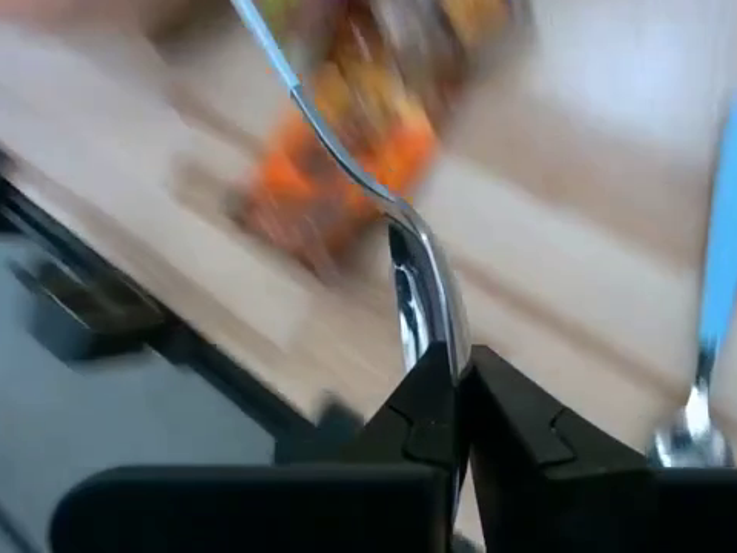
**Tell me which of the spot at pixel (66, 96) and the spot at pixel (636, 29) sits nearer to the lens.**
the spot at pixel (636, 29)

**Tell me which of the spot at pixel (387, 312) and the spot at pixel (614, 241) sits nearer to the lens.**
the spot at pixel (614, 241)

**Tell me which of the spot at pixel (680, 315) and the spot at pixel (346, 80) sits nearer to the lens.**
the spot at pixel (680, 315)

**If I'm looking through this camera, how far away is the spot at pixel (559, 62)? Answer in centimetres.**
~19.8cm

